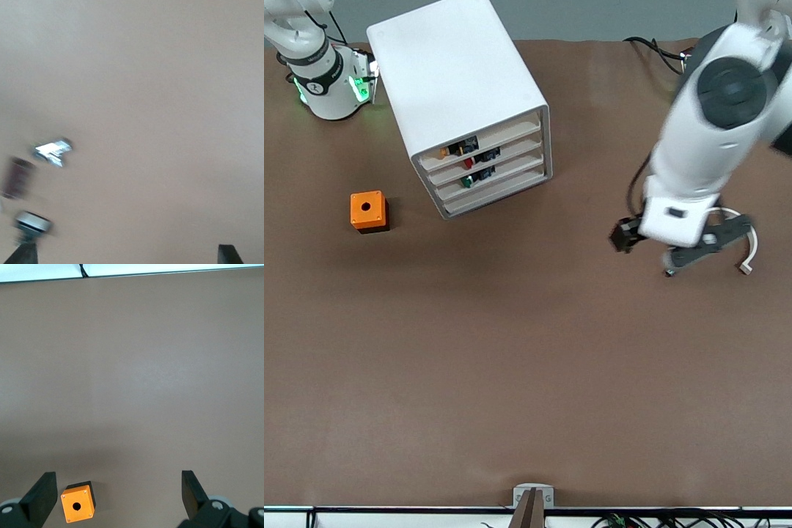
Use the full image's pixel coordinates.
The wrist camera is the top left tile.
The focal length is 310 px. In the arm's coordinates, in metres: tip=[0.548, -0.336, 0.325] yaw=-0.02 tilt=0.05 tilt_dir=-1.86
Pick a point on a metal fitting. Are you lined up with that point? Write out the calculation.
Metal fitting: at (54, 150)
Where the gripper would land: (143, 155)
Error right in the picture ≈ -0.139 m
Error up in the picture ≈ 0.014 m
Picture right, in the arm's axes = (cos(yaw), sin(yaw)) = (cos(-0.02), sin(-0.02)) = (1.000, -0.020)
Picture up, in the arm's axes = (-sin(yaw), cos(yaw)) = (0.020, 1.000)
Move = error right × picture right + error up × picture up = -0.139 × (1.000, -0.020) + 0.014 × (0.020, 1.000) = (-0.139, 0.017) m
Target = tip + move = (0.548, -0.336) + (-0.139, 0.017) = (0.409, -0.319) m
Length of the move = √((-0.139)² + 0.017²) = 0.140 m
Lined up (within 0.02 m)? 0.140 ≥ 0.02, so no
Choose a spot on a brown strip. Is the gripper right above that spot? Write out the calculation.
Brown strip: at (18, 178)
Where the gripper would land: (143, 155)
Error right in the picture ≈ -0.197 m
Error up in the picture ≈ -0.029 m
Picture right, in the arm's axes = (cos(yaw), sin(yaw)) = (cos(-0.02), sin(-0.02)) = (1.000, -0.020)
Picture up, in the arm's axes = (-sin(yaw), cos(yaw)) = (0.020, 1.000)
Move = error right × picture right + error up × picture up = -0.197 × (1.000, -0.020) + (-0.029) × (0.020, 1.000) = (-0.198, -0.025) m
Target = tip + move = (0.548, -0.336) + (-0.198, -0.025) = (0.350, -0.361) m
Length of the move = √((-0.198)² + (-0.025)²) = 0.200 m
Lined up (within 0.02 m)? 0.200 ≥ 0.02, so no
